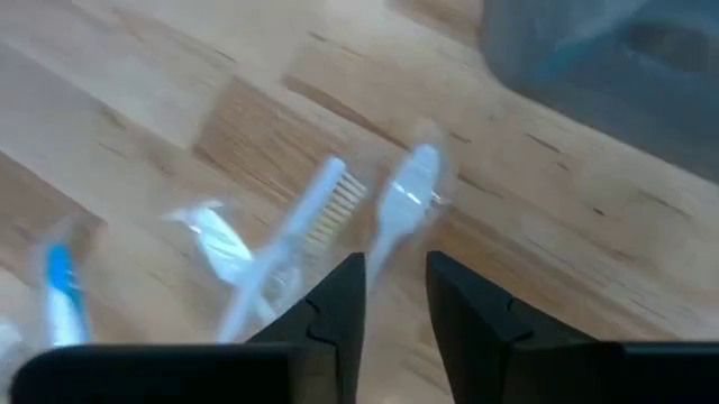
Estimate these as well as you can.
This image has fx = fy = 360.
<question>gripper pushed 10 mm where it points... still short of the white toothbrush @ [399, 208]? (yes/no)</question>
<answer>Yes.</answer>
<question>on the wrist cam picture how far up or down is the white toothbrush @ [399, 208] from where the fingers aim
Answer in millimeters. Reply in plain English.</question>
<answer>That's 5 mm up, gripper frame.</answer>
